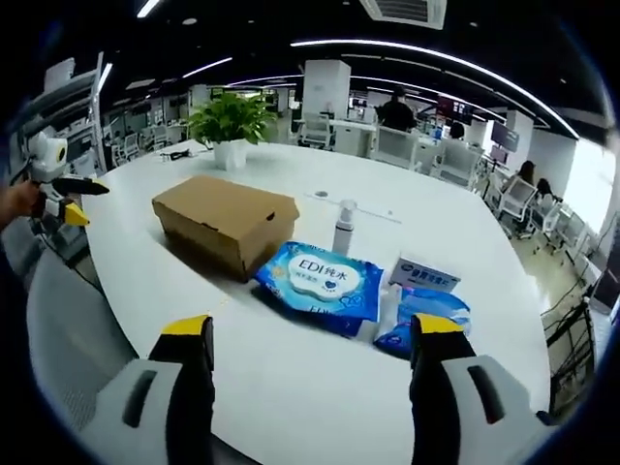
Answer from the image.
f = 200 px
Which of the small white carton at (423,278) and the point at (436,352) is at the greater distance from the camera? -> The small white carton at (423,278).
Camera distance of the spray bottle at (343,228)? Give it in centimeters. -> 32.2cm.
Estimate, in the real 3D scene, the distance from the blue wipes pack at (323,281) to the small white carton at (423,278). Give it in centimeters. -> 16.8cm.
